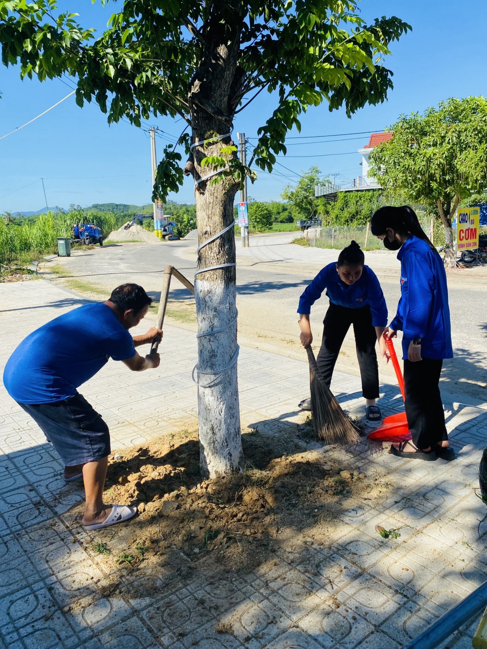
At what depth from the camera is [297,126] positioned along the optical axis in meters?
2.87

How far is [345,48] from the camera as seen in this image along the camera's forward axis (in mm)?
2699

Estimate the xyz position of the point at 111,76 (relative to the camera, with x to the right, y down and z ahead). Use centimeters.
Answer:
(-76, -143, 290)

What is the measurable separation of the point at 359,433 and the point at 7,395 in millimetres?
3854

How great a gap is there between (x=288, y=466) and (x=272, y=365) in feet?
9.60

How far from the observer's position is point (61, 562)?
271 centimetres

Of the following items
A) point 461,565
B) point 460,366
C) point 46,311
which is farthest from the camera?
point 46,311

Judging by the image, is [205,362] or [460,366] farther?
[460,366]

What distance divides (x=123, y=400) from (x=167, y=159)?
9.05 ft

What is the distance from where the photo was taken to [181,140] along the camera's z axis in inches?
141

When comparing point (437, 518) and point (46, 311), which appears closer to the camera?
point (437, 518)

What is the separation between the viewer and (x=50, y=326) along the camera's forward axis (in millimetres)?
2875

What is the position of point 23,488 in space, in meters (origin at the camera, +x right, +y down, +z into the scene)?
(-1.53, 1.14, 3.49)

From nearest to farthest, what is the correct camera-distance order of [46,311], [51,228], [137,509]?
1. [137,509]
2. [46,311]
3. [51,228]

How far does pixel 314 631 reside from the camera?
2.19m

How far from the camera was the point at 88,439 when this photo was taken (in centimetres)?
292

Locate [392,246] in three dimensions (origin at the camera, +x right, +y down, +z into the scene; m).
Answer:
(1.08, -0.56, 3.64)

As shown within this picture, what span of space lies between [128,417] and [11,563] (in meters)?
2.12

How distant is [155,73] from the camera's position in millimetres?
3102

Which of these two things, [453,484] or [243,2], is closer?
[243,2]

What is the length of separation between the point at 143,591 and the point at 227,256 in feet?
6.29

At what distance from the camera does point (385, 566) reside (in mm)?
2598

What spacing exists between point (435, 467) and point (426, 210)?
55.3 feet
